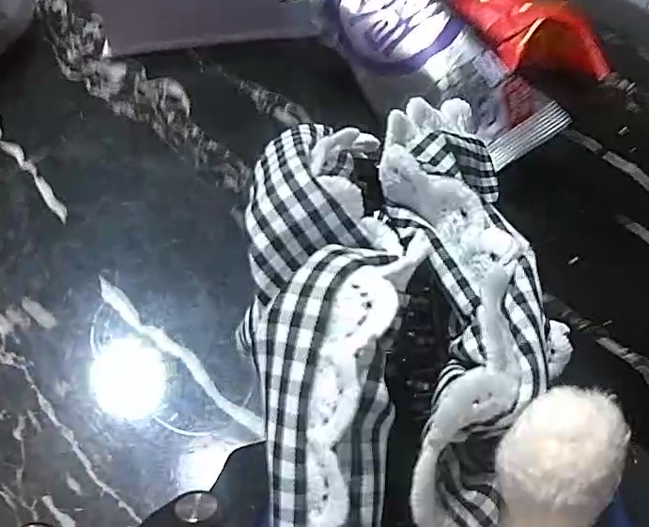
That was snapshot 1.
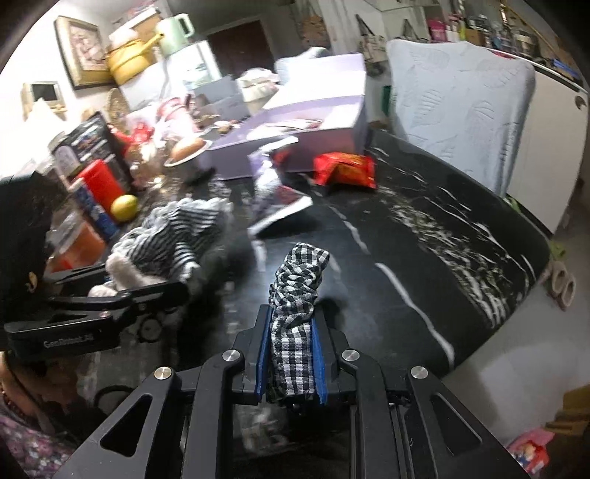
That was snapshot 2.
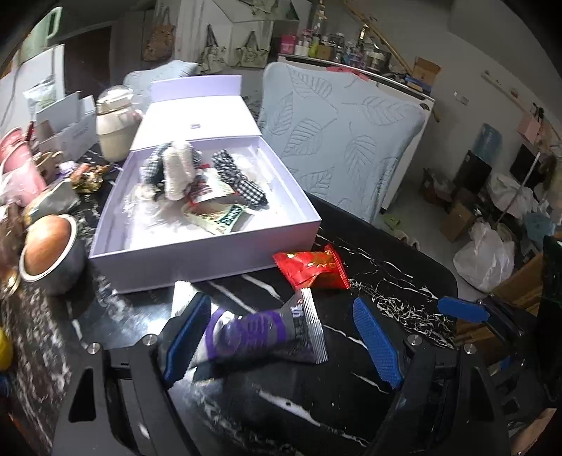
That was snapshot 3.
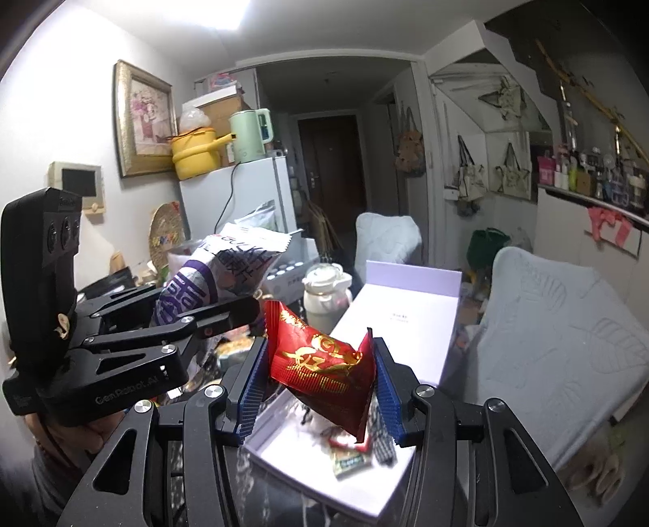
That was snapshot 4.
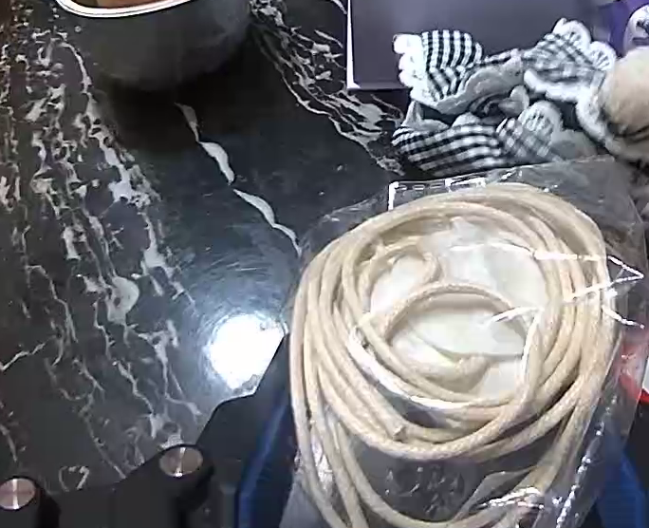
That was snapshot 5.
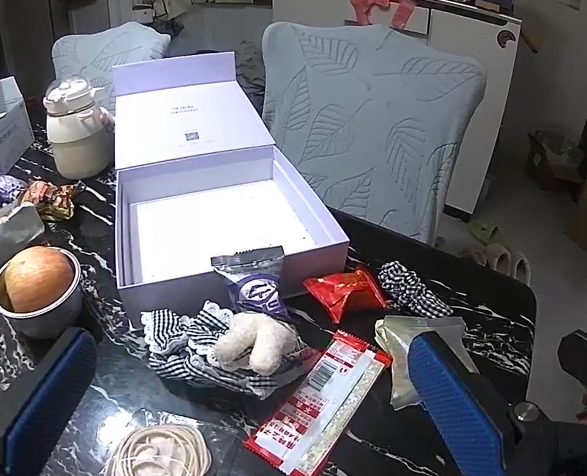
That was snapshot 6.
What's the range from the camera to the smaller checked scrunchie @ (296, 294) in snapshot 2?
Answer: 11.3 centimeters
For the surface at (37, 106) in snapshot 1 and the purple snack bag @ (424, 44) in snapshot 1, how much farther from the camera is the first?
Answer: 4.6 centimeters
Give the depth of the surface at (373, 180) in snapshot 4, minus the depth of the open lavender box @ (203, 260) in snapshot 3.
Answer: 332.7 centimeters
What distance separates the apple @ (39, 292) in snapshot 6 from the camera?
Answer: 27.2 centimeters
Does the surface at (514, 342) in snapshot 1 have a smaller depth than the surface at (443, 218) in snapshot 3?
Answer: yes
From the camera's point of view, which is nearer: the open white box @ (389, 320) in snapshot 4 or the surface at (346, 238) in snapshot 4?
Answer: the open white box @ (389, 320) in snapshot 4
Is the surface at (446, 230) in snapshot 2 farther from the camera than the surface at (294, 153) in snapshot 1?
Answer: yes
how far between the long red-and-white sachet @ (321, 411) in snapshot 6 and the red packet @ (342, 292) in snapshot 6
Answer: 11.6 centimeters
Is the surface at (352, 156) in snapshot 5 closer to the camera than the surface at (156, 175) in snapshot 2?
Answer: yes
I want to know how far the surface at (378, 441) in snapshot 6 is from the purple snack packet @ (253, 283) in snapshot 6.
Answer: 16.8 centimeters
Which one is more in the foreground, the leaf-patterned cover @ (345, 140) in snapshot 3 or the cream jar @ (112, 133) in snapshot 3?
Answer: the cream jar
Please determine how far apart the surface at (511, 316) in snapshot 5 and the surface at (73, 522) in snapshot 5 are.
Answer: 8.1 centimeters
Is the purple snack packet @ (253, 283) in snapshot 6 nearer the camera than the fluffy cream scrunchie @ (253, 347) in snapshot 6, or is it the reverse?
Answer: the fluffy cream scrunchie
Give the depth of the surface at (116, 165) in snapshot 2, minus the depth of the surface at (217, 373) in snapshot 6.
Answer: 17.3 centimeters
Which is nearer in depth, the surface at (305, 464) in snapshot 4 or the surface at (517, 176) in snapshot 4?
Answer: the surface at (305, 464) in snapshot 4
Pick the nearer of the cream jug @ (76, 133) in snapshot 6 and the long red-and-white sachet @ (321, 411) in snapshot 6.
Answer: the long red-and-white sachet
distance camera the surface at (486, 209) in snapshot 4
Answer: 178.4 centimeters
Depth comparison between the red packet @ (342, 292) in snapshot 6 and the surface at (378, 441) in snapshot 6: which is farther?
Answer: the red packet @ (342, 292) in snapshot 6
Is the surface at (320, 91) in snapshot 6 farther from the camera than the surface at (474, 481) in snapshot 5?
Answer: yes
